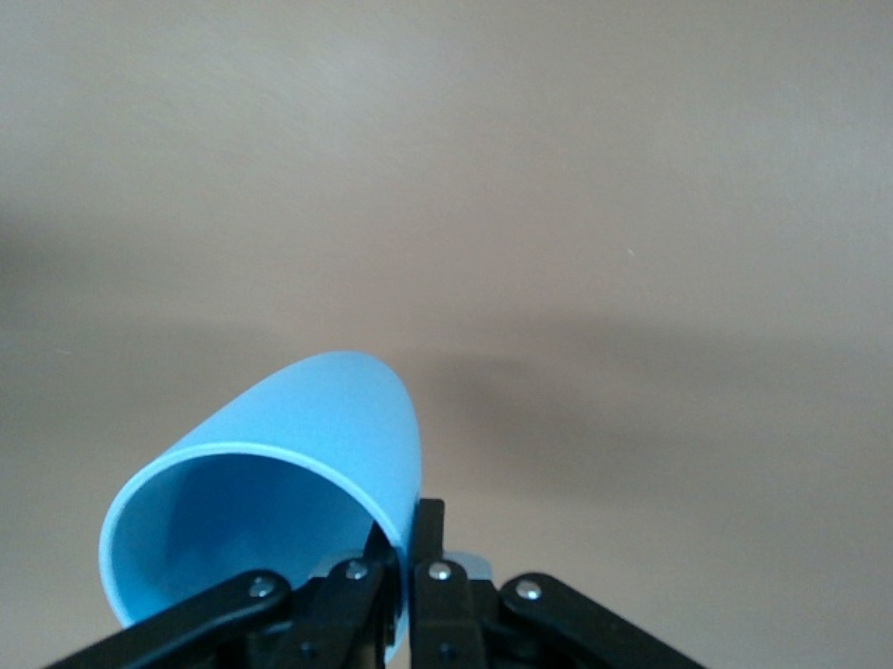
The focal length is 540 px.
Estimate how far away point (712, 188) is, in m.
0.331
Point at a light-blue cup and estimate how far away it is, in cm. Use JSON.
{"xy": [281, 484], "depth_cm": 19.0}
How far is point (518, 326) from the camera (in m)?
0.355
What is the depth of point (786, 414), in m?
0.367
